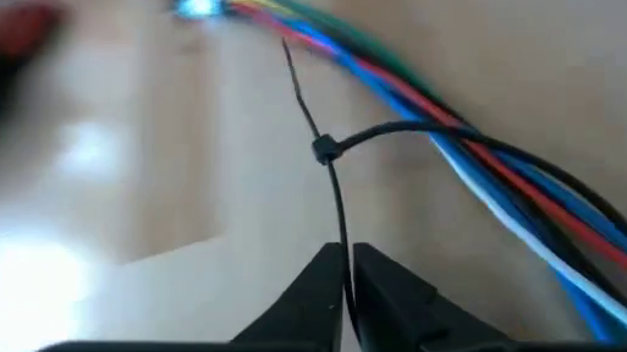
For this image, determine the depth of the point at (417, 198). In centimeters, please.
Approx. 11.7 cm
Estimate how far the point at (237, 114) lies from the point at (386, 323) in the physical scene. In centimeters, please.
Approx. 11.2 cm
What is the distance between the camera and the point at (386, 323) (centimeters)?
Approx. 7.3 cm
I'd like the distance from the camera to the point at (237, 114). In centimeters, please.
Approx. 16.2 cm
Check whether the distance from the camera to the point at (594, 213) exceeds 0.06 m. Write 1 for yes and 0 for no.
1
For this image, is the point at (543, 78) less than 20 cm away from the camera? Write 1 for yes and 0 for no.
1
